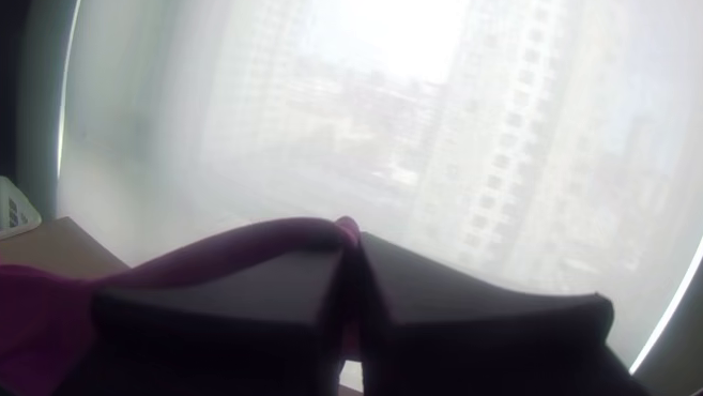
Q: Camera-to-point column 60, row 45 range? Reply in plain English.
A: 37.8 inches or so.
Q: Report the point-to-point distance between point column 541, row 214 and point column 543, row 247. Reply in plain English.
A: Around 2.8 inches.
Q: What's the spatial distance between point column 124, row 59 and point column 667, row 76? Reply in plain English.
A: Close to 52.3 inches.
Q: Tell me how far it is between point column 60, row 45 and point column 199, row 218. Reply in plain English.
A: It comes to 36.0 inches.
